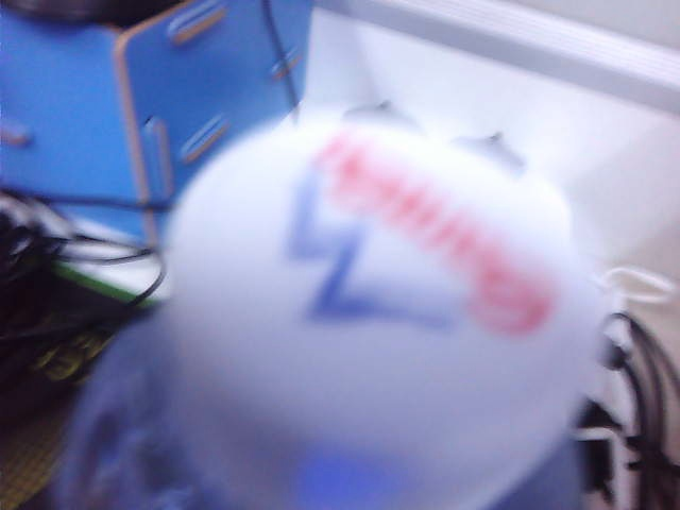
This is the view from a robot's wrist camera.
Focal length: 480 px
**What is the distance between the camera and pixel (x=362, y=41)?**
Approx. 36.0 cm.

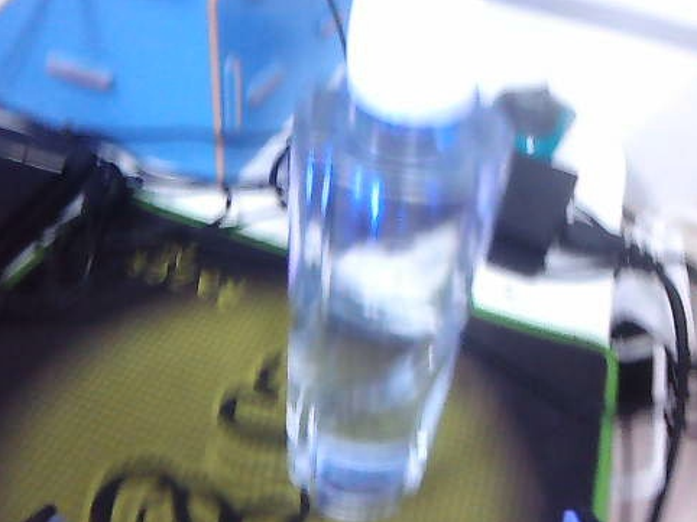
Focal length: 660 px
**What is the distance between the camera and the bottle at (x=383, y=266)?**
Approx. 16.5 cm.

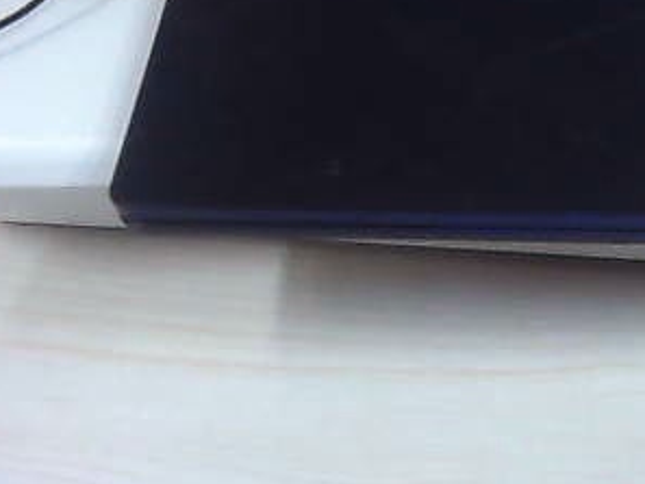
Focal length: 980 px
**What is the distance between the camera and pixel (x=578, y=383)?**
Approx. 27.9 cm.

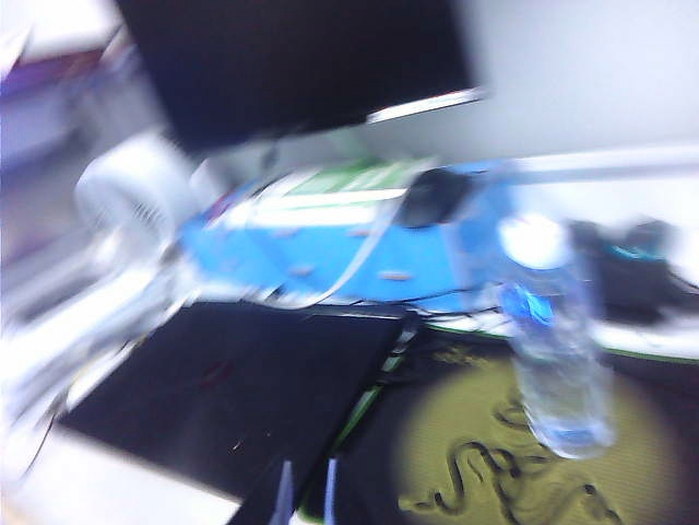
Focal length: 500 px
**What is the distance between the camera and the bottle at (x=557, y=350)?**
Approx. 33.2 cm.

